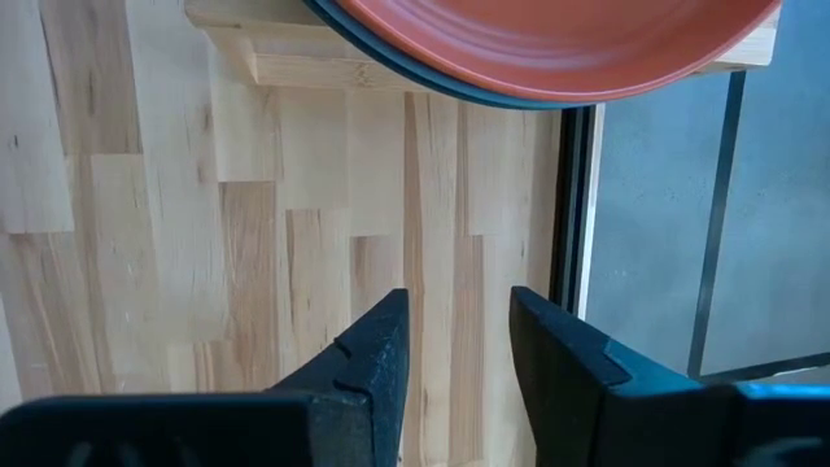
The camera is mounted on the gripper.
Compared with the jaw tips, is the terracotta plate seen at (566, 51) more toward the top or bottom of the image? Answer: top
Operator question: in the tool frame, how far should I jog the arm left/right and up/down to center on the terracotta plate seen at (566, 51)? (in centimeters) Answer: 3.2 cm right and 6.3 cm up
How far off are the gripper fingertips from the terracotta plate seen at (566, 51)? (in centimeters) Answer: 8.2 cm
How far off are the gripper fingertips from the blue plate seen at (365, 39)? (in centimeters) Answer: 7.3 cm
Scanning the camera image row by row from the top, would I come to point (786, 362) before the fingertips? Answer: no
